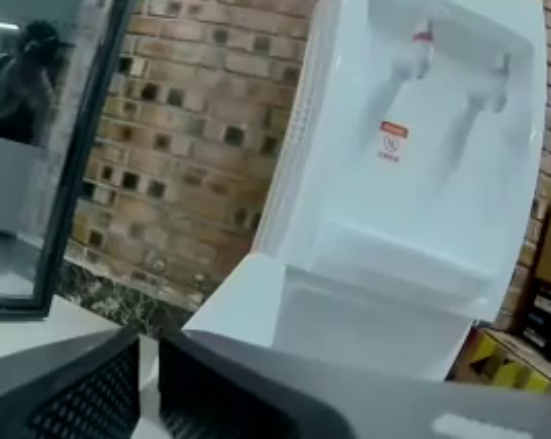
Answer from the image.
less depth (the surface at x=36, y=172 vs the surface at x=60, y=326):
the surface at x=36, y=172
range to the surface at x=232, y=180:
0.734m
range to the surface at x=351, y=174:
0.367m
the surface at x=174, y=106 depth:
0.702m
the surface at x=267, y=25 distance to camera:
0.694m
